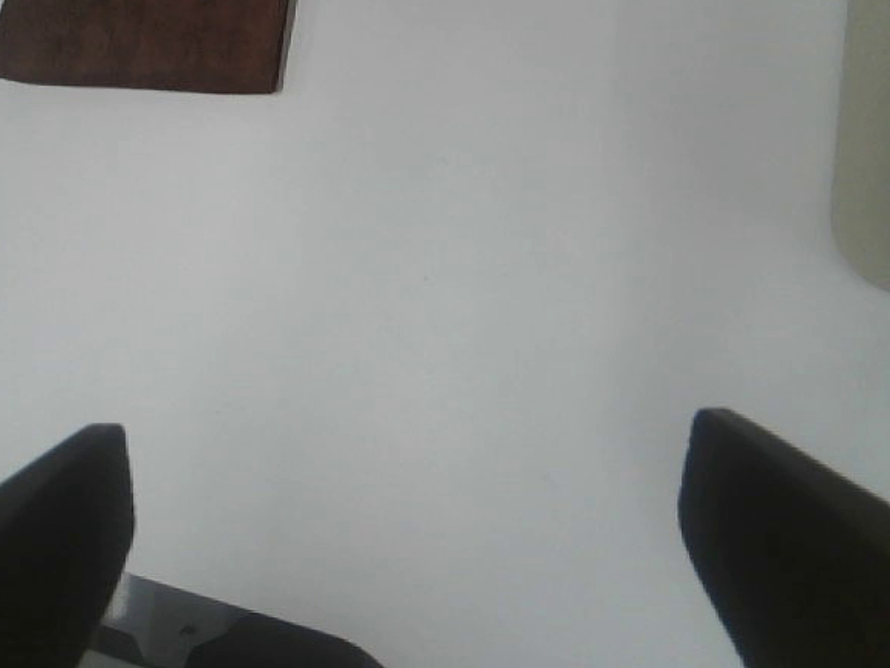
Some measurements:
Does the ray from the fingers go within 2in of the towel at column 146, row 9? No
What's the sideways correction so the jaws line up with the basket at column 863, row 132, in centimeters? 18.4cm right
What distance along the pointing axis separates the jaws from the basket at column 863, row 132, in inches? About 7.7in
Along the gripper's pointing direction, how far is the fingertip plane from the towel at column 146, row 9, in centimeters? About 32.5cm
